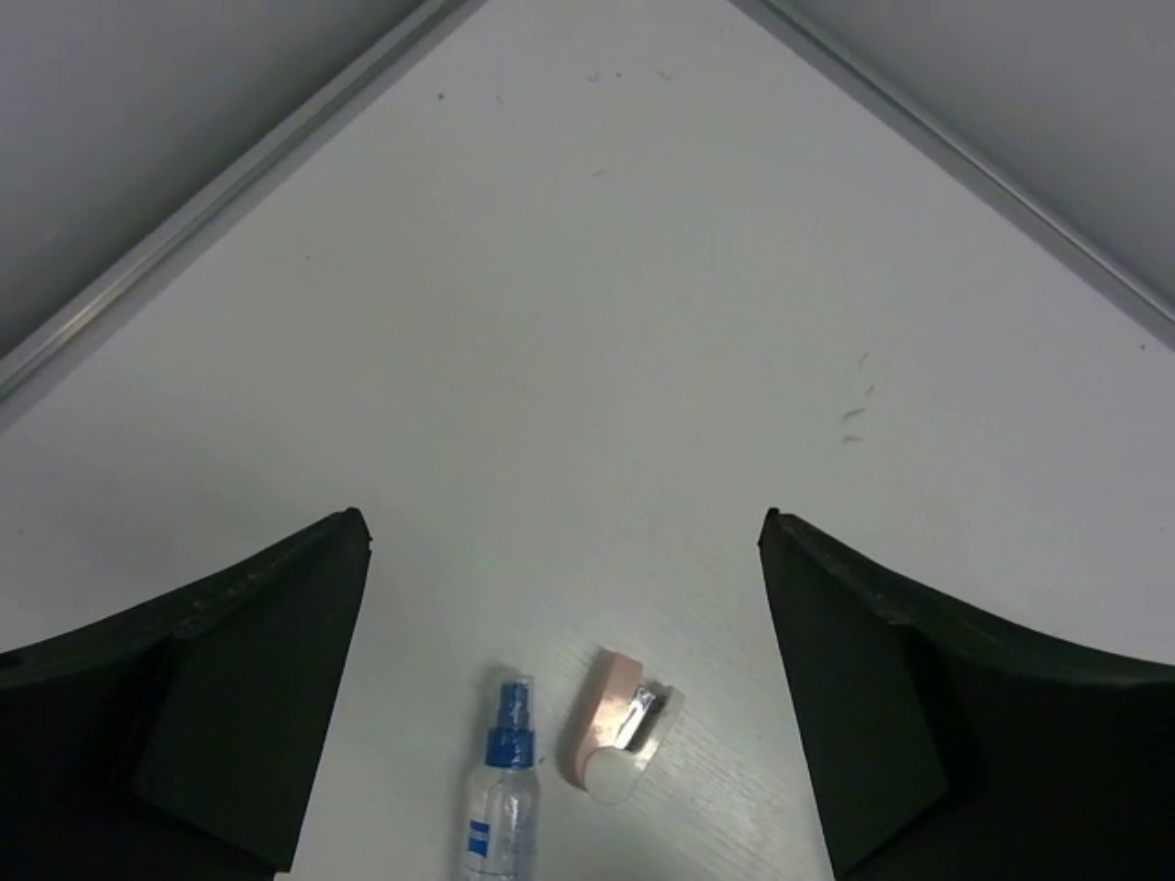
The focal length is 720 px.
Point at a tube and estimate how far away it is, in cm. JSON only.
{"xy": [500, 799], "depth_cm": 32.3}
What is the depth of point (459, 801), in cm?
34.1
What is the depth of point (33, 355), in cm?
35.7
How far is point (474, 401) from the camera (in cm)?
39.5
